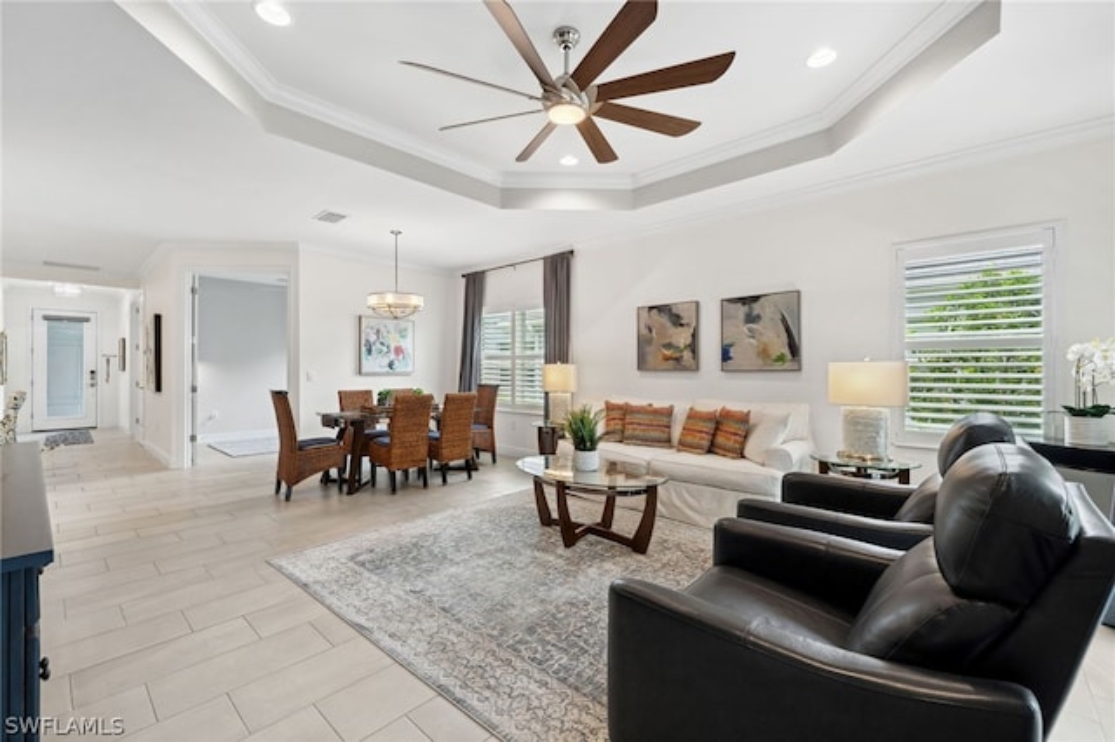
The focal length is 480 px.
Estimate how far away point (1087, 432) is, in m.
2.70
